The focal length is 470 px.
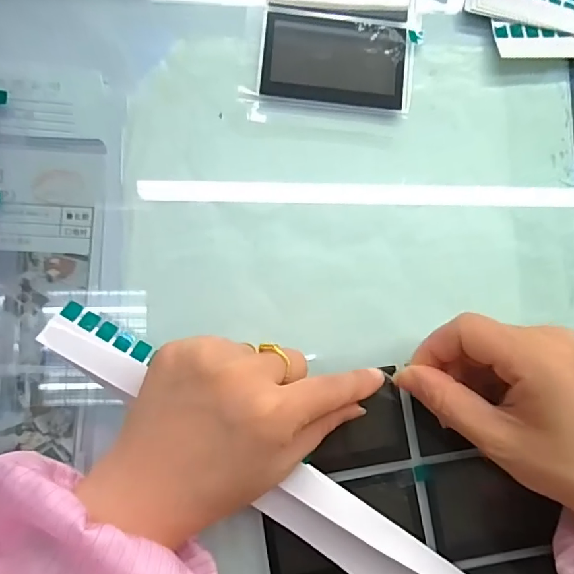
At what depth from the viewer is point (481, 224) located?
0.933 feet

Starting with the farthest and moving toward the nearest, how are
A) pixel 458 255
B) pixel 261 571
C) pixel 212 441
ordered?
pixel 458 255, pixel 261 571, pixel 212 441

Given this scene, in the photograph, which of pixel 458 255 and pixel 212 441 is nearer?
pixel 212 441

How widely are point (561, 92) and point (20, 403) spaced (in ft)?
1.22

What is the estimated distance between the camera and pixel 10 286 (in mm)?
263

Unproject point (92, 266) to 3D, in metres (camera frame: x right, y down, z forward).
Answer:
(-0.109, -0.010, 0.269)

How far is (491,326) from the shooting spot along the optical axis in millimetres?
216

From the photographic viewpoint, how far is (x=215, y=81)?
0.958 feet

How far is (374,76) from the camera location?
0.960ft

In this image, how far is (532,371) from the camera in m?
0.20

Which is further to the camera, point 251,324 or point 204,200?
point 204,200

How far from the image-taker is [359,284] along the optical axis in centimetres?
27.2

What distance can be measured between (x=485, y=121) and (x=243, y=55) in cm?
15.3

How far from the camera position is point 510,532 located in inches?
11.28

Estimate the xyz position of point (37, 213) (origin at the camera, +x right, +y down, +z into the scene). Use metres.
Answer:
(-0.142, -0.041, 0.275)

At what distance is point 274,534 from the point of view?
0.798 ft

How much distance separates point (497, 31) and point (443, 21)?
0.03 metres

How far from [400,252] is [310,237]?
0.176ft

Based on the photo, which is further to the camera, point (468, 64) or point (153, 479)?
point (468, 64)

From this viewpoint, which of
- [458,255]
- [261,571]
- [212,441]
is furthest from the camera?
[458,255]

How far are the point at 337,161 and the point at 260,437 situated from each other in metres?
0.17

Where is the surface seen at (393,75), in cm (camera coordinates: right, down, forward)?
(6.5, -12.7, 29.3)

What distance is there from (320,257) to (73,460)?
17.5 centimetres
